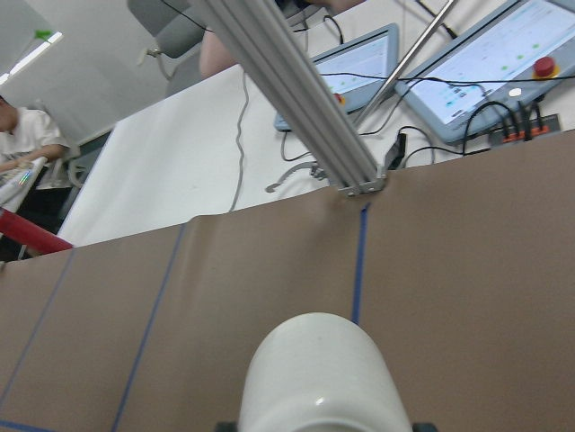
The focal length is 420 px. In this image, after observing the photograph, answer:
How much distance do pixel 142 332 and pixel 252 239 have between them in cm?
25.9

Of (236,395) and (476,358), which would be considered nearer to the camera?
(476,358)

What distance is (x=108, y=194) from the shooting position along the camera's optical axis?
1.36 m

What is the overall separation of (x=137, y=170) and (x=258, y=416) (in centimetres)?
130.7

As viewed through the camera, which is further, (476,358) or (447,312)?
(447,312)

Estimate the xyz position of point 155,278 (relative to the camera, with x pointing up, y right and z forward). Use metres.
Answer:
(-0.122, -0.254, 0.796)

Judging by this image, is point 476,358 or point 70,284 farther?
point 70,284

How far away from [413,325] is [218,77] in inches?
44.25

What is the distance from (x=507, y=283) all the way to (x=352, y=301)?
180 millimetres

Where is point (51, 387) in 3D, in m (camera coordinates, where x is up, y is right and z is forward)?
(-0.332, -0.456, 0.796)

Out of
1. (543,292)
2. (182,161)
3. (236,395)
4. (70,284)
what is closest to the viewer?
(543,292)

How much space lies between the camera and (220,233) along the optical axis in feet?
2.48

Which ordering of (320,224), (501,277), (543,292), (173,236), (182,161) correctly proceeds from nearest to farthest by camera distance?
(543,292)
(501,277)
(320,224)
(173,236)
(182,161)

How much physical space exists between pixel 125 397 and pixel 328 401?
0.66 metres

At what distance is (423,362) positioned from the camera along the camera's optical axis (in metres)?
0.45

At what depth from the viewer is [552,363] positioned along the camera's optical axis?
1.258ft

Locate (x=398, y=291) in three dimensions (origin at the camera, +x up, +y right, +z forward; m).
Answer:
(-0.093, 0.134, 0.506)

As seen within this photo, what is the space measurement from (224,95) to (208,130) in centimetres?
13.5

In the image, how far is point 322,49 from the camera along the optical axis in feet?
3.59

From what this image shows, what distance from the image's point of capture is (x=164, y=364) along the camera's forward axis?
660mm

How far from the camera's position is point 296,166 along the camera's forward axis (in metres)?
0.88

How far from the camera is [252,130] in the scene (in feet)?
3.56

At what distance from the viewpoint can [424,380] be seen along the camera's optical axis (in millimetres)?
437
